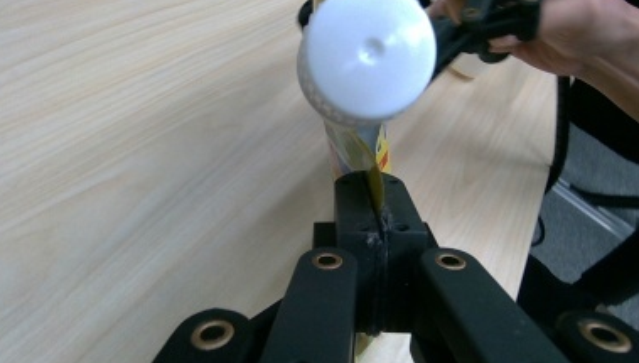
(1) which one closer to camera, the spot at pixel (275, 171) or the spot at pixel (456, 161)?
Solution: The spot at pixel (275, 171) is closer to the camera.
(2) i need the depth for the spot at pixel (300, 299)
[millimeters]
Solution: 61mm from the camera.
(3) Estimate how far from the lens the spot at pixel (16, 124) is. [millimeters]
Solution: Roughly 222mm from the viewpoint.
